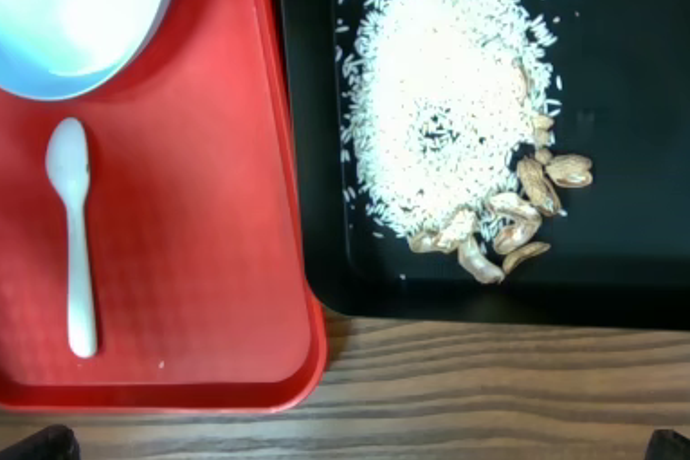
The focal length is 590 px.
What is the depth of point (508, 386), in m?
0.317
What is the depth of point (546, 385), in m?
0.310
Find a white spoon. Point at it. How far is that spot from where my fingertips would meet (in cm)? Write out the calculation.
Where the fingertips would meet: pixel (358, 457), depth ≈ 9.5 cm
White spoon: pixel (67, 156), depth ≈ 36.6 cm
Ahead = object depth − fingertip depth = 36.6 − 9.5 = 27.1 cm
Right of the fingertips ≈ -18.4 cm
Down from the fingertips ≈ -8.9 cm
Distance = √(ahead² + right² + down²) = √(27.1² + (-18.4)² + (-8.9)²) = 33.9 cm
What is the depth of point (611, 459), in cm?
30.8
